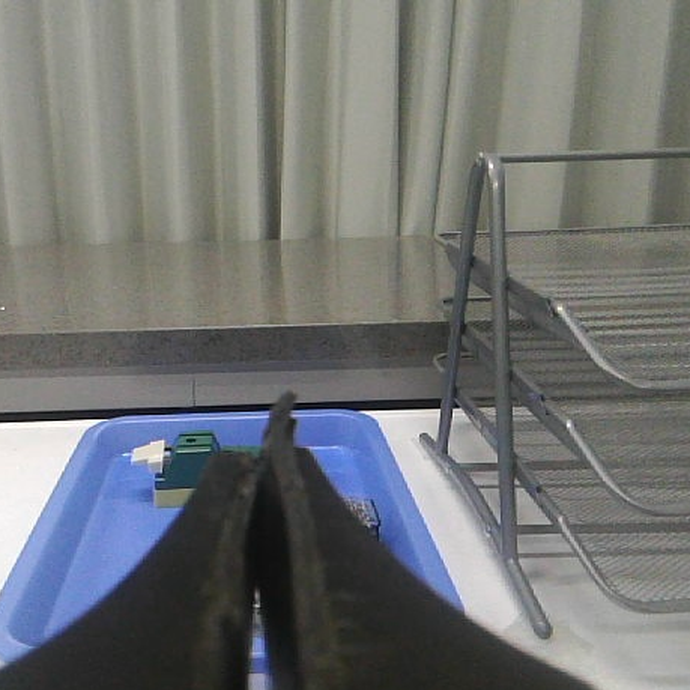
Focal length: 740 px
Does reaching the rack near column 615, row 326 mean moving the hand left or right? right
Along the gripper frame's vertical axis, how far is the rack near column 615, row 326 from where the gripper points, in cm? down: 9.4 cm
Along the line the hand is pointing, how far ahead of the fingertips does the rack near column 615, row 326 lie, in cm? 35.1 cm
